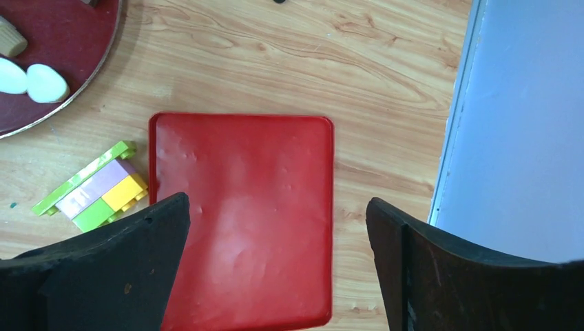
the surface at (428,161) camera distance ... 15.4 in.
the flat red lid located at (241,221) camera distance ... 13.1 in.
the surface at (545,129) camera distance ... 12.6 in.
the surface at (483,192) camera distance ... 14.8 in.
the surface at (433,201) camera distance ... 16.4 in.
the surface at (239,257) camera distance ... 13.1 in.
